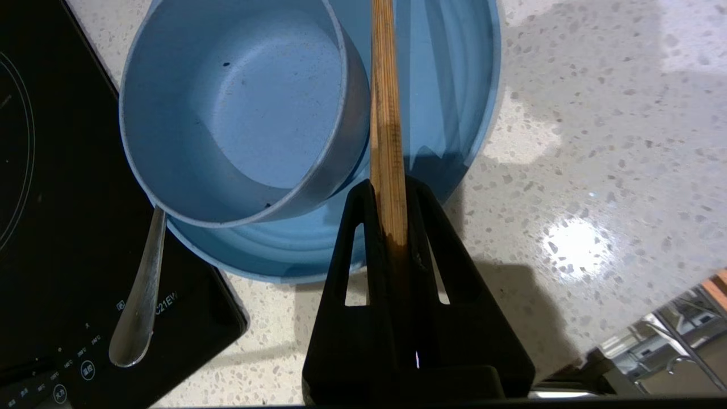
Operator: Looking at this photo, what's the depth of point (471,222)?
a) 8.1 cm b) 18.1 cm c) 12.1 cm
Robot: b) 18.1 cm
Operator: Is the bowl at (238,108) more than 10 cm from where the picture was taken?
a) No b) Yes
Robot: b) Yes
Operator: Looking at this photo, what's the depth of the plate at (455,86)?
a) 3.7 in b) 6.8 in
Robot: b) 6.8 in
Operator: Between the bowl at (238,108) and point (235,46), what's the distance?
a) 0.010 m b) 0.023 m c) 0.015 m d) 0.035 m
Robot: d) 0.035 m
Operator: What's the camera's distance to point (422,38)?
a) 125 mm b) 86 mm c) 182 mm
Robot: c) 182 mm
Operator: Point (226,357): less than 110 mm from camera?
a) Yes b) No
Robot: b) No
